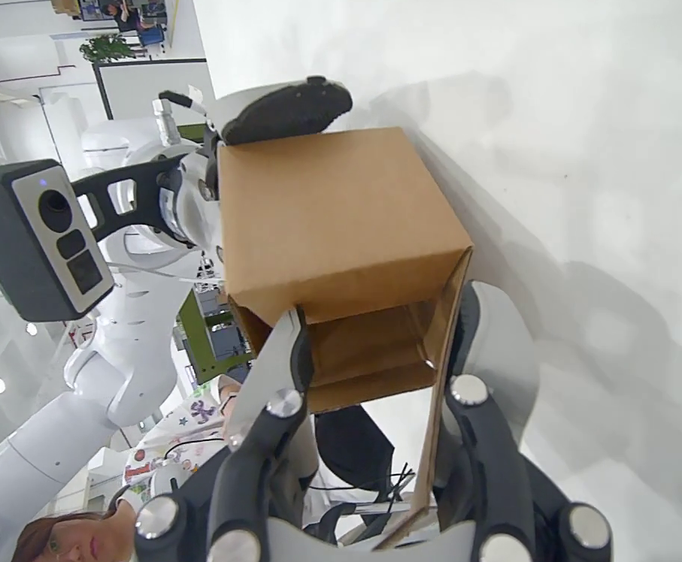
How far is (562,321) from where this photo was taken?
116mm

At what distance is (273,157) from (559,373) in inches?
5.62

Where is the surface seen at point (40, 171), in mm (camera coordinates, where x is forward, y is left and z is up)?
(163, 128, 47)

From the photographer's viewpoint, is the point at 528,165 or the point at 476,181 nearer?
the point at 528,165

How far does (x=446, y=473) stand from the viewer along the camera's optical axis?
0.248 feet

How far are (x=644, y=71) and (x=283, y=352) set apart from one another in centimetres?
11.8

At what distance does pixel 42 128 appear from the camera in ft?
19.80

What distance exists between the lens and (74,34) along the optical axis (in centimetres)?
488.3

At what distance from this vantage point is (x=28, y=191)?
15.6 centimetres

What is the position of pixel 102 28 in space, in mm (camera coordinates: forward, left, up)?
(4866, 3068, 3243)

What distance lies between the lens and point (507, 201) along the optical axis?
12.7cm

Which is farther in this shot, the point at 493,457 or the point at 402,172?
the point at 402,172

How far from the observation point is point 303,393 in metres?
0.09

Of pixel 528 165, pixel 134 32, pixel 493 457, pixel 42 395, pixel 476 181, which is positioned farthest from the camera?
pixel 42 395

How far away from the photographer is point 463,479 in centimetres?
6.9

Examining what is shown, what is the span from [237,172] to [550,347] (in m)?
0.14

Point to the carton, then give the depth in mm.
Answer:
(334, 217), 128 mm
